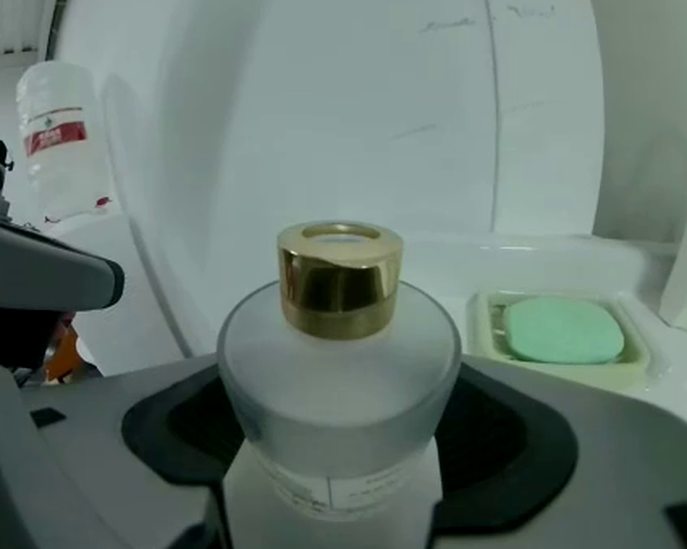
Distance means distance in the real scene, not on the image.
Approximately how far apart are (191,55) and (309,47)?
0.882ft

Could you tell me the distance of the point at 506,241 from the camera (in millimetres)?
217

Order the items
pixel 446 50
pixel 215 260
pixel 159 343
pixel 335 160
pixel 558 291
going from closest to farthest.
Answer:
pixel 446 50, pixel 558 291, pixel 335 160, pixel 215 260, pixel 159 343

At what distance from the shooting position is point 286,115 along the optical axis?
0.26 m

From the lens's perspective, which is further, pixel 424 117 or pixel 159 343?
pixel 159 343

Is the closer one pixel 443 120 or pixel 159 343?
pixel 443 120

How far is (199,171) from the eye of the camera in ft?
1.27

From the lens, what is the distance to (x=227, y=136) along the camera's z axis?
0.32m

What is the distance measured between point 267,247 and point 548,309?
1.214 feet

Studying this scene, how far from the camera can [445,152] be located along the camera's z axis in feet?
0.68

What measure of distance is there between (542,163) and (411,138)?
5.01 inches

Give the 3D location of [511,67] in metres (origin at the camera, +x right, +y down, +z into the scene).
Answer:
(0.151, -0.175, 0.141)

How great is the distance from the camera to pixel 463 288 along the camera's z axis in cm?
23.1

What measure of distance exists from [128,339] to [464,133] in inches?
40.77

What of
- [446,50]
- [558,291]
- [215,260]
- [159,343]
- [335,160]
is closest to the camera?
[446,50]

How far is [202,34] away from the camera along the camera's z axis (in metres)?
0.25

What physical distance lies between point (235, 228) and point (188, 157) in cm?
17.9

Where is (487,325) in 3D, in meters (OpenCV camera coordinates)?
(0.117, 0.044, 0.186)

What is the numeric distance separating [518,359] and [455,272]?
104mm

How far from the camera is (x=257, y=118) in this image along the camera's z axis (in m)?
0.28

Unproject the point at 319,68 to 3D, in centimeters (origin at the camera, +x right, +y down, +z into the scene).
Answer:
(-2.7, -23.2, 21.7)

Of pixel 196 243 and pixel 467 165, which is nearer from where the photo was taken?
pixel 467 165

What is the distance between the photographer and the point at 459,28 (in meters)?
0.14
